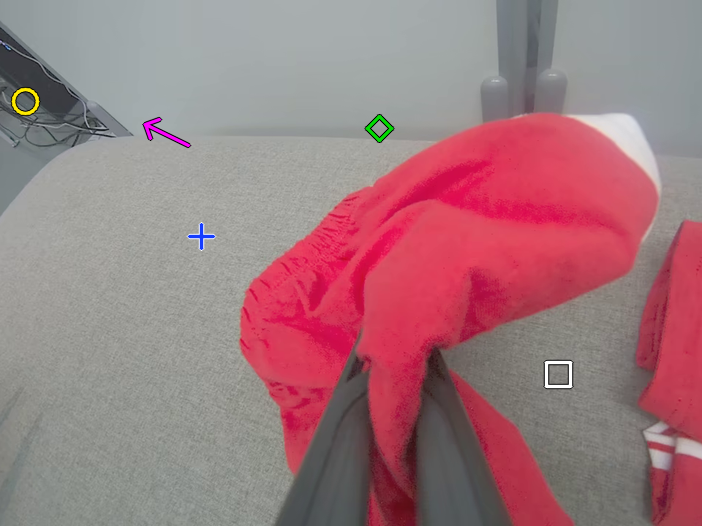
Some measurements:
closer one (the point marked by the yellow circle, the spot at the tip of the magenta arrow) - the spot at the tip of the magenta arrow
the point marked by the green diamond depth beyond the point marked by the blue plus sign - 29.5 centimetres
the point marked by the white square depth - 17.9 centimetres
